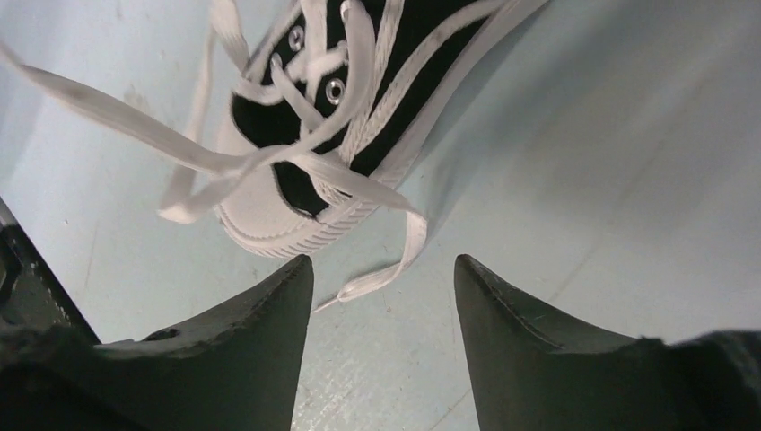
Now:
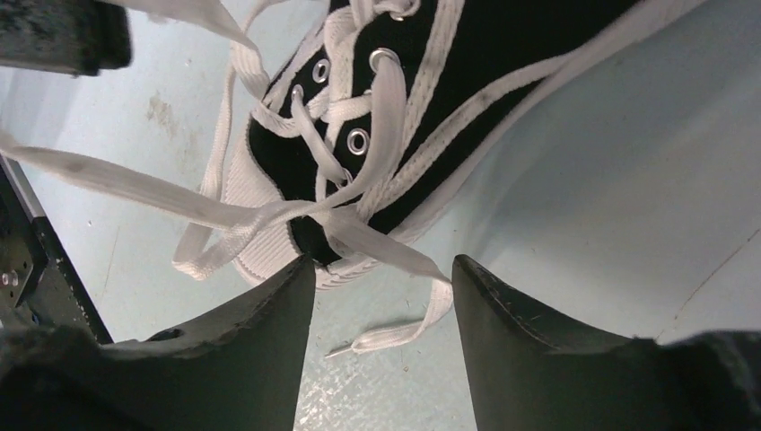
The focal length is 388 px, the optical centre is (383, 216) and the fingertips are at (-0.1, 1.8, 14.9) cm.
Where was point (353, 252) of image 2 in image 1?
[339, 198]
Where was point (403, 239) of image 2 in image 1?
[384, 182]
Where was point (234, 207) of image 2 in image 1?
[223, 155]
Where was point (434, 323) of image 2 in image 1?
[411, 262]
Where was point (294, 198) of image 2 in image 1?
[279, 144]
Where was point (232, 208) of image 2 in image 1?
[221, 156]
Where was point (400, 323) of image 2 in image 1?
[381, 268]
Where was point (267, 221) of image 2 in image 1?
[256, 163]
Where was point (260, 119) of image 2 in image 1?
[243, 93]
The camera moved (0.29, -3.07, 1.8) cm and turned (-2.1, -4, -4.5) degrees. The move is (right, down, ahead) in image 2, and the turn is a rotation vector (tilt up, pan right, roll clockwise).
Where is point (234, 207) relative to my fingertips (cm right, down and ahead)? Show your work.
Match in image 1: (223, 155)
Lens distortion: small
With the camera's turn undone = (223, 155) rotated by (2.1, 4, 4.5) degrees = (259, 131)
Disparity in y = 131 − 207 = -76 px
Pixels from centre = 131 − 216 = -85 px
Depth = (focal length × move down − pixels from centre × move ahead) ÷ disparity = (388 × (-3.07) − (-85) × 1.8) ÷ (-76) = (-1191.16 − (-153)) ÷ (-76) = -1038.16 ÷ (-76) = 13.7 cm
Right of the camera = (x − centre x) × depth ÷ focal length = (234 − 383) × 13.7 ÷ 388 = -5.3 cm
Down from the camera = (y − centre y) × depth ÷ focal length = (207 − 216) × 13.7 ÷ 388 = -0.3 cm
Offset = (right, down, depth) − fingertips = (-5.3, -0.3, 13.7) − (-0.1, 1.8, 14.9) = (-5.2, -2.1, -1.2) cm
Between the fingers? no
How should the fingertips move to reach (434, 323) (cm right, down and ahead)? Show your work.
Match in image 1: (411, 262)
Lens distortion: small
With the camera's turn undone = (411, 262) rotated by (2.1, 4, 4.5) degrees = (435, 251)
Disparity in y = 251 − 323 = -72 px
Pixels from centre = 251 − 216 = 35 px
Depth = (focal length × move down − pixels from centre × move ahead) ÷ disparity = (388 × (-3.07) − 35 × 1.8) ÷ (-72) = (-1191.16 − 63) ÷ (-72) = -1254.16 ÷ (-72) = 17.4 cm
Right of the camera = (x − centre x) × depth ÷ focal length = (434 − 383) × 17.4 ÷ 388 = 2.3 cm
Down from the camera = (y − centre y) × depth ÷ focal length = (323 − 216) × 17.4 ÷ 388 = 4.8 cm
Offset = (right, down, depth) − fingertips = (2.3, 4.8, 17.4) − (-0.1, 1.8, 14.9) = (2.4, 3.0, 2.5) cm
Between the fingers? no
